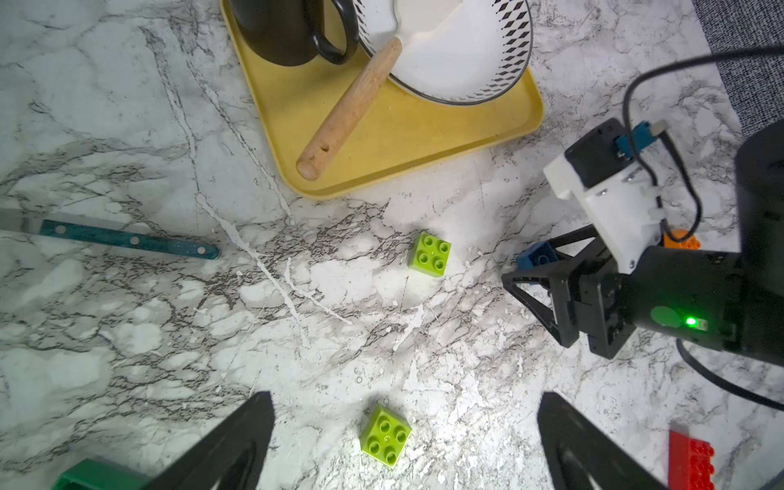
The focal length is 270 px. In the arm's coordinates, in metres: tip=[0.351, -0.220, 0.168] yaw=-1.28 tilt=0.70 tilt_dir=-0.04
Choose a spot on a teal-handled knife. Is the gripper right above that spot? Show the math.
Teal-handled knife: pixel (127, 242)
Going straight down, the gripper lands at: (355, 344)
Gap right in the picture ~ -0.174 m
Gap up in the picture ~ 0.077 m
Picture right, in the arm's axes = (cos(yaw), sin(yaw)) = (cos(-1.28), sin(-1.28)) = (0.287, -0.958)
Picture up, in the arm's axes = (-sin(yaw), cos(yaw)) = (0.958, 0.287)
Move = gap right * picture right + gap up * picture up = -0.174 * (0.287, -0.958) + 0.077 * (0.958, 0.287) = (0.024, 0.189) m
Target = tip + move = (0.351, -0.220) + (0.024, 0.189) = (0.375, -0.031) m
Length of the move = sqrt(0.024**2 + 0.189**2) = 0.191 m
Lined up (within 0.02 m)? 0.191 >= 0.02, so no
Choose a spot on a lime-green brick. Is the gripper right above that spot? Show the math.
Lime-green brick: pixel (385, 435)
Going straight down, the gripper lands at: (355, 344)
Gap right in the picture ~ 0.024 m
Gap up in the picture ~ -0.064 m
Picture right, in the arm's axes = (cos(yaw), sin(yaw)) = (cos(-1.28), sin(-1.28)) = (0.287, -0.958)
Picture up, in the arm's axes = (-sin(yaw), cos(yaw)) = (0.958, 0.287)
Move = gap right * picture right + gap up * picture up = 0.024 * (0.287, -0.958) + (-0.064) * (0.958, 0.287) = (-0.054, -0.041) m
Target = tip + move = (0.351, -0.220) + (-0.054, -0.041) = (0.297, -0.261) m
Length of the move = sqrt((-0.054)**2 + (-0.041)**2) = 0.068 m
Lined up (within 0.02 m)? 0.068 >= 0.02, so no
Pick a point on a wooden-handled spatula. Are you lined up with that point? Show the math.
Wooden-handled spatula: pixel (348, 111)
Going straight down, the gripper lands at: (355, 344)
Gap right in the picture ~ -0.019 m
Gap up in the picture ~ 0.143 m
Picture right, in the arm's axes = (cos(yaw), sin(yaw)) = (cos(-1.28), sin(-1.28)) = (0.287, -0.958)
Picture up, in the arm's axes = (-sin(yaw), cos(yaw)) = (0.958, 0.287)
Move = gap right * picture right + gap up * picture up = -0.019 * (0.287, -0.958) + 0.143 * (0.958, 0.287) = (0.132, 0.059) m
Target = tip + move = (0.351, -0.220) + (0.132, 0.059) = (0.483, -0.161) m
Length of the move = sqrt(0.132**2 + 0.059**2) = 0.145 m
Lined up (within 0.02 m)? 0.145 >= 0.02, so no
